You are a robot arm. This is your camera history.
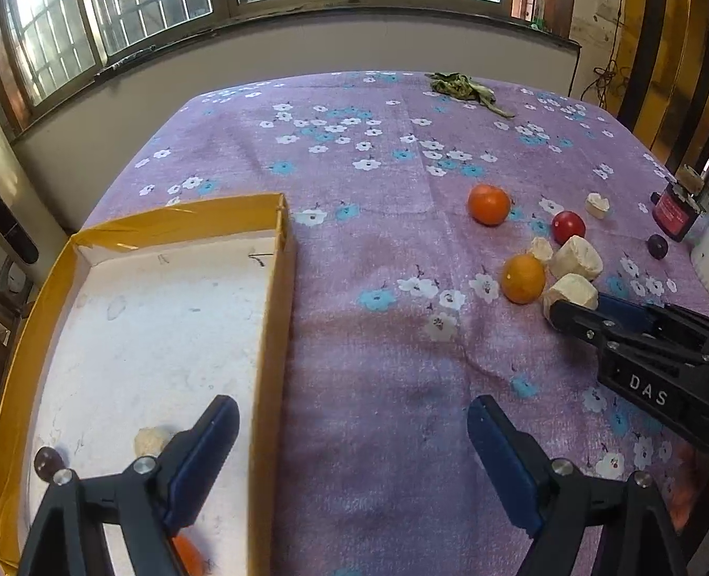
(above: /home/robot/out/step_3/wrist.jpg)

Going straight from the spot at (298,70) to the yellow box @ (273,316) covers 1.187 meters.
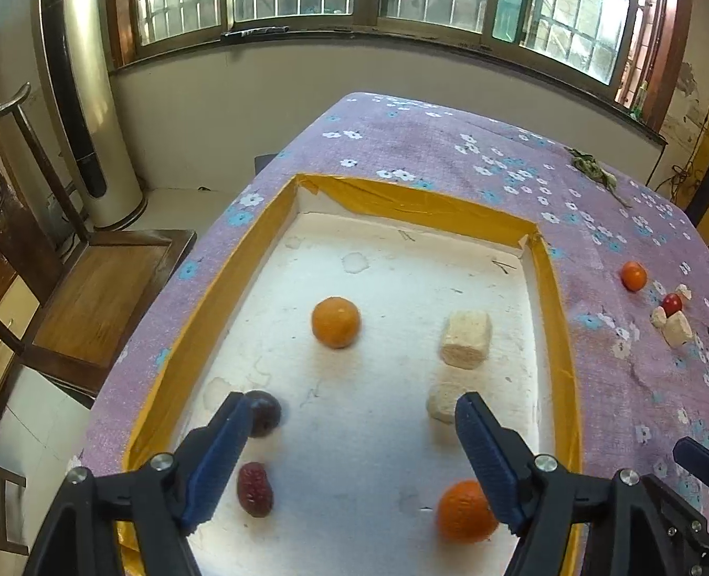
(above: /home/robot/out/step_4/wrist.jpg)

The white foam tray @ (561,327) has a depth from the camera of 0.188 meters.
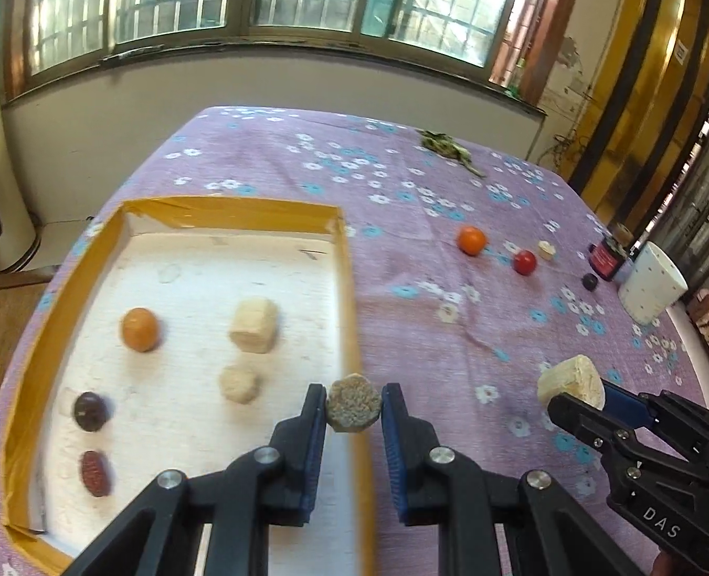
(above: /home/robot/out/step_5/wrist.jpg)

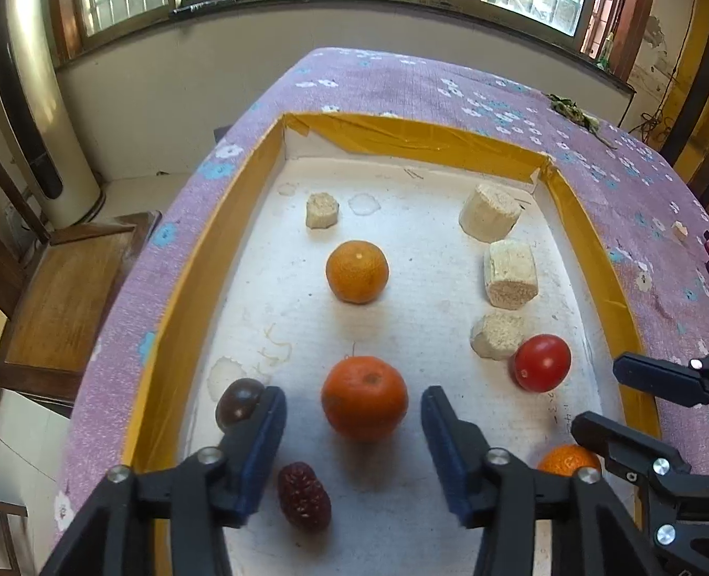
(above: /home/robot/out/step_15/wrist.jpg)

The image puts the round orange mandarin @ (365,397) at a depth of 0.115 meters.
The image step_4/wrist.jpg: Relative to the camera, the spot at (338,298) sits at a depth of 0.204 meters.
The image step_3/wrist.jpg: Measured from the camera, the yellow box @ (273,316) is 0.165 meters away.
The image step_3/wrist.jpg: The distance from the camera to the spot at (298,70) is 0.995 meters.
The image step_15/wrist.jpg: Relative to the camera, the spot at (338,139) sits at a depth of 0.240 meters.
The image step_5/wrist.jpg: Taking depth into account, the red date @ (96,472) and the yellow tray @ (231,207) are 0.252 meters apart.
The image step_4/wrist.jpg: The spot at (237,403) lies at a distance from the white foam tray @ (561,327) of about 0.202 meters.
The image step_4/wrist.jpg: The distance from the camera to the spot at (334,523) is 0.137 meters.
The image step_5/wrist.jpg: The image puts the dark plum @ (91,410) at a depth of 0.145 meters.
